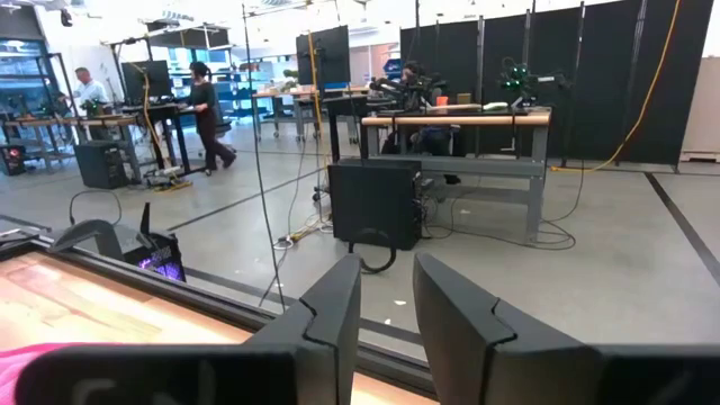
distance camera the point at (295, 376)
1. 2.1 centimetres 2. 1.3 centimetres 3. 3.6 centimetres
3. 3.6 centimetres

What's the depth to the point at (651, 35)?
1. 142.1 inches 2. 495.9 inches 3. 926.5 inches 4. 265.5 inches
1. 142.1 inches

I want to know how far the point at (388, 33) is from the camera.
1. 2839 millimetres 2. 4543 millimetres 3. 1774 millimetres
2. 4543 millimetres

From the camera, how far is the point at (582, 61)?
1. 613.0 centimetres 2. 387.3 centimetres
2. 387.3 centimetres

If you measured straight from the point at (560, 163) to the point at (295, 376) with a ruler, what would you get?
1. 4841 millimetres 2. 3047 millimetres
1. 4841 millimetres

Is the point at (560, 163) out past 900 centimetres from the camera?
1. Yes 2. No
2. No

